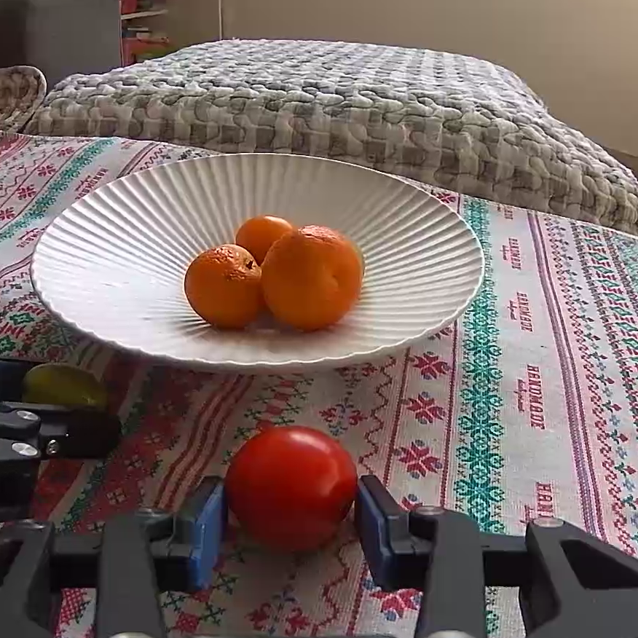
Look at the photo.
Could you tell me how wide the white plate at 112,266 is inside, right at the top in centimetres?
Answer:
19.6cm
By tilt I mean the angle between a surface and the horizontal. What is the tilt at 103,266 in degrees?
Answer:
28°
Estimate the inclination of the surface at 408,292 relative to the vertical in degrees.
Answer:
64°
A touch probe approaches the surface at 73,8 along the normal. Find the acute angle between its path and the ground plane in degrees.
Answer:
4°
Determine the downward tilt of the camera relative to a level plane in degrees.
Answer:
35°
